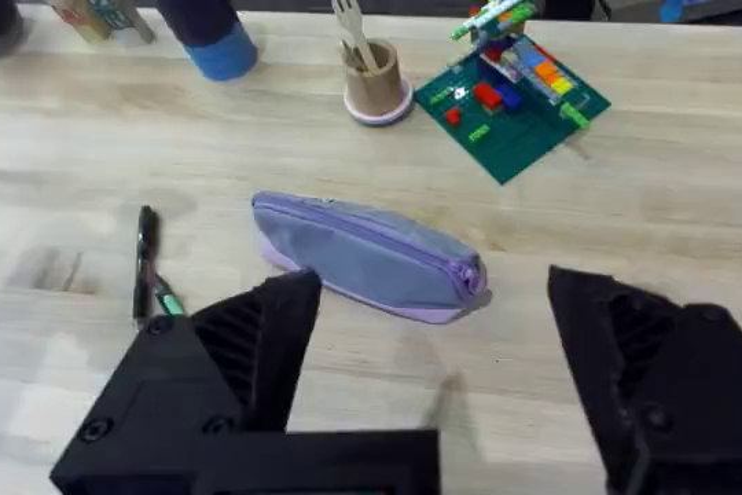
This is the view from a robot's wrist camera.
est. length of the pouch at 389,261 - 20.5cm
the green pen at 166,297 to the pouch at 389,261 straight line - 24.5cm
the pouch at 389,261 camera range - 41.0cm
